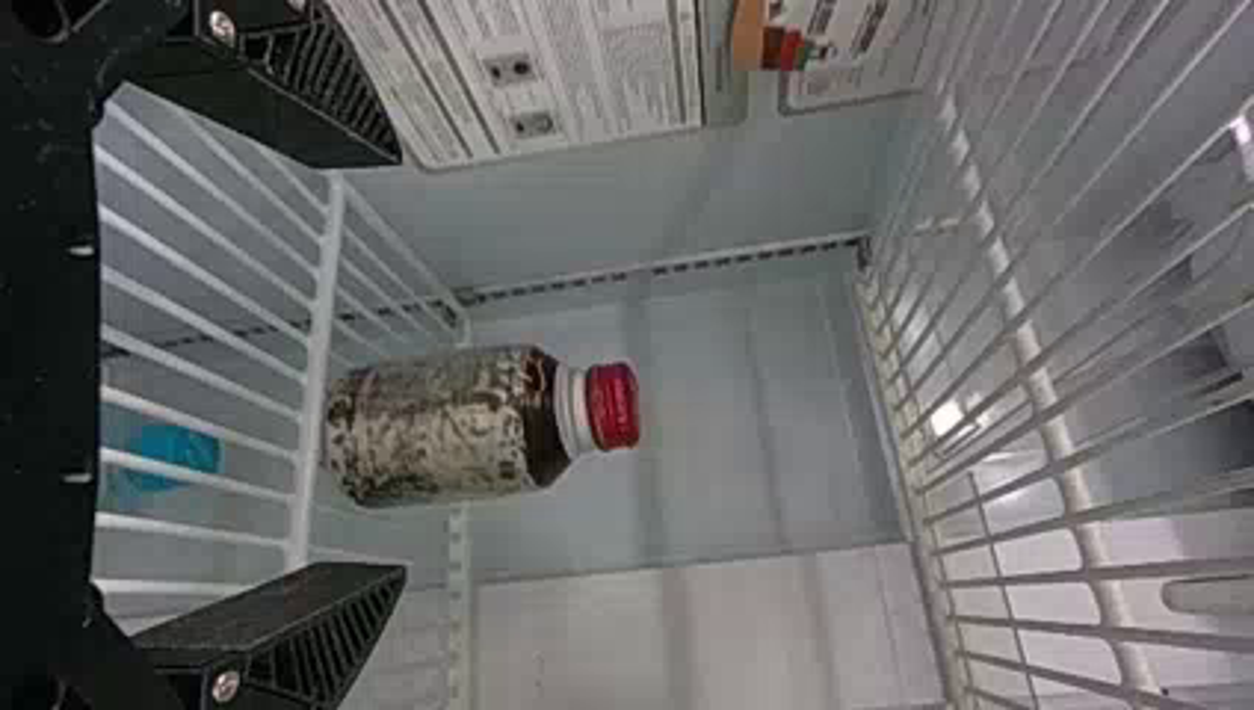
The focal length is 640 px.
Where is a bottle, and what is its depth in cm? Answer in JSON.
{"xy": [459, 424], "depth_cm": 25.7}
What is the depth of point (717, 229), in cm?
39.6
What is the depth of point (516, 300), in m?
0.451
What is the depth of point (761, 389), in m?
0.426
